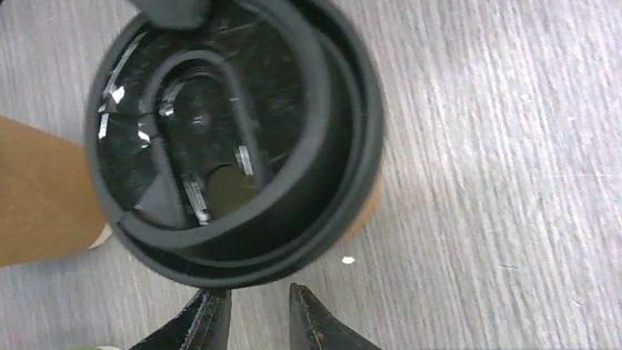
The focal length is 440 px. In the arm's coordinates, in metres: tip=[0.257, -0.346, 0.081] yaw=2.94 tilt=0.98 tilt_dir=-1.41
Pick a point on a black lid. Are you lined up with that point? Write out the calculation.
Black lid: pixel (233, 126)
Spot straight below the gripper: (322, 279)
Offset right in the picture ≈ 0.014 m (measured in the arm's xy plane; from this camera angle, the point appears left of the landing spot)
Offset up in the picture ≈ 0.046 m
Picture right, in the arm's axes = (cos(yaw), sin(yaw)) = (cos(2.94), sin(2.94)) = (-0.980, 0.200)
Picture up, in the arm's axes = (-sin(yaw), cos(yaw)) = (-0.200, -0.980)
Move = offset right × picture right + offset up × picture up = 0.014 × (-0.980, 0.200) + 0.046 × (-0.200, -0.980) = (-0.023, -0.042) m
New position = tip + move = (0.257, -0.346) + (-0.023, -0.042) = (0.234, -0.388) m
Distance to move = √((-0.023)² + (-0.042)²) = 0.048 m
Lined up (within 0.02 m)? 0.048 ≥ 0.02, so no
